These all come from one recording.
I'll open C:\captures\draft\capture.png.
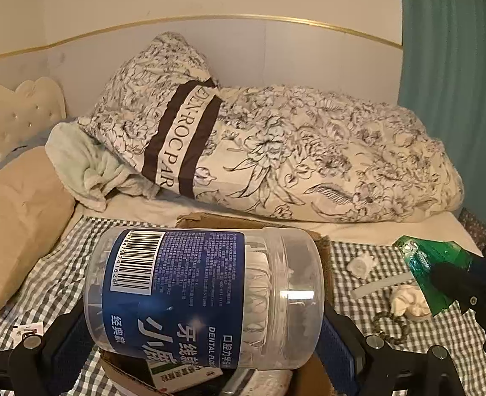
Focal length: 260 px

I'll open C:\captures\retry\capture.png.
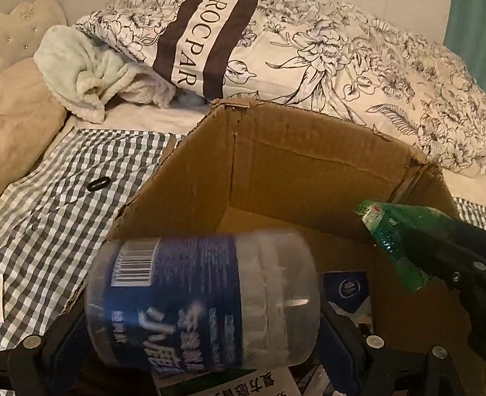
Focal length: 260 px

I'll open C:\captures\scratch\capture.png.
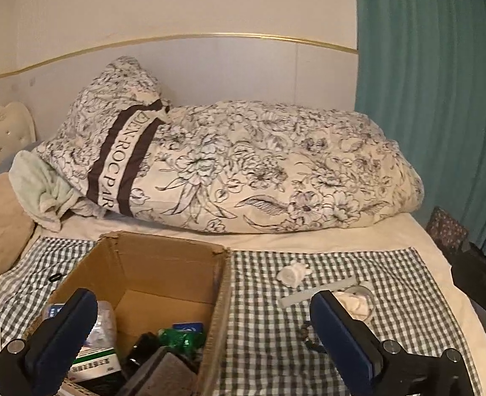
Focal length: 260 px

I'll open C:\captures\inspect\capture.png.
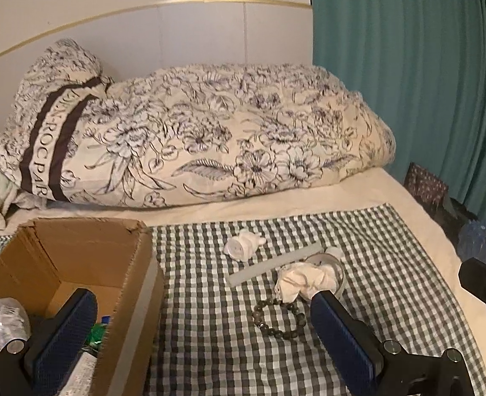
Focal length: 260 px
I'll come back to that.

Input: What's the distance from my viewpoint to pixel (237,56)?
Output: 111.7cm
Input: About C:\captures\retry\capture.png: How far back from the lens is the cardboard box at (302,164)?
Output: 26.6cm
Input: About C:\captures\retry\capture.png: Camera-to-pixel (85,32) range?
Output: 44.1cm
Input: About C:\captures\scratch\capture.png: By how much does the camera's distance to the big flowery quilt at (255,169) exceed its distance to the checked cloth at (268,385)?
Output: 35.3cm
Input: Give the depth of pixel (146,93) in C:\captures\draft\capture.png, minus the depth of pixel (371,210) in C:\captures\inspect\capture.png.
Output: 14.2cm
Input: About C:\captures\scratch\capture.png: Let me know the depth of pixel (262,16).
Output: 106.8cm
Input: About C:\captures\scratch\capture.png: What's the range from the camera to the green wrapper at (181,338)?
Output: 33.9cm
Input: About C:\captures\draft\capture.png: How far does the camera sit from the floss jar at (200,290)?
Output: 8.1cm
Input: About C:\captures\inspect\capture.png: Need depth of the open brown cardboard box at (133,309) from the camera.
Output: 23.6cm
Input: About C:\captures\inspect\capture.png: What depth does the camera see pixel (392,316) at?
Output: 35.0cm
